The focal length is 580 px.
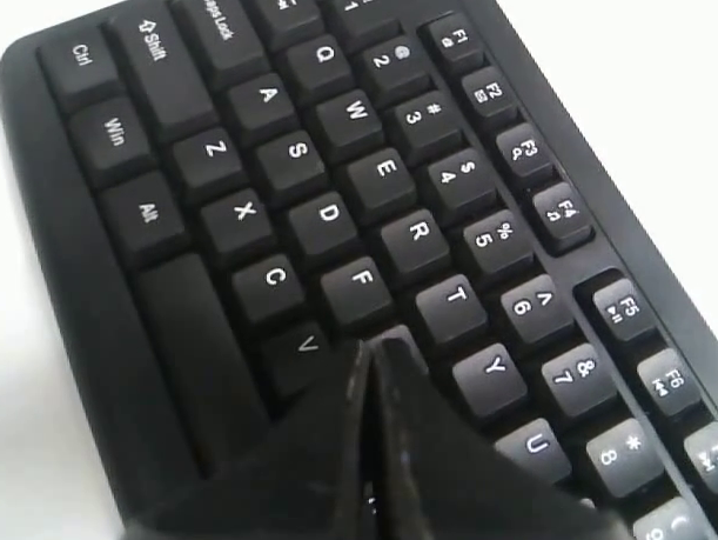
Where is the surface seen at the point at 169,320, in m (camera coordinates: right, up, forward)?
(-0.045, -0.012, 0.140)

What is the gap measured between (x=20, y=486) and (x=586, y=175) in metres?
0.163

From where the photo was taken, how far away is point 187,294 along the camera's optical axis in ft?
0.463

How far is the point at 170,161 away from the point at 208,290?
1.42 inches

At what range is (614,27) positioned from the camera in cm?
19.1

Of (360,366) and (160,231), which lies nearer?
(360,366)

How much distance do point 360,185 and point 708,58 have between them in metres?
0.133

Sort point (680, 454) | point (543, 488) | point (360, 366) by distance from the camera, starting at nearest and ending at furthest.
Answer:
point (543, 488) < point (360, 366) < point (680, 454)

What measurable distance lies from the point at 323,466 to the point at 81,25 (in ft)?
0.487

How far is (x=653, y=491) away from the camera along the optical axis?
0.134 meters

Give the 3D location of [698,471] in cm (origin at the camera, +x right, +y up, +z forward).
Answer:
(7.8, -4.6, 13.5)

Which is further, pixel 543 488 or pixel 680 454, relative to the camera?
pixel 680 454

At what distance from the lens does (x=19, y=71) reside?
0.521ft

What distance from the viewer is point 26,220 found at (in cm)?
15.8

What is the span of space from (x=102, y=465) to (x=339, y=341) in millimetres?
62

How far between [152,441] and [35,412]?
3.6 cm

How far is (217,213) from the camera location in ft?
0.479

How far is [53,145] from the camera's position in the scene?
15.3 centimetres

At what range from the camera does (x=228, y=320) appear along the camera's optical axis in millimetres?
141

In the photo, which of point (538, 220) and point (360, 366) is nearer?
point (360, 366)

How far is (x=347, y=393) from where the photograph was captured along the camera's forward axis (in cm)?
9.2

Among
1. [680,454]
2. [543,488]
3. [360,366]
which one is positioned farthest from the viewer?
[680,454]

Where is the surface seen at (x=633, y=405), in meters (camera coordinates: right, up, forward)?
(0.066, -0.032, 0.140)
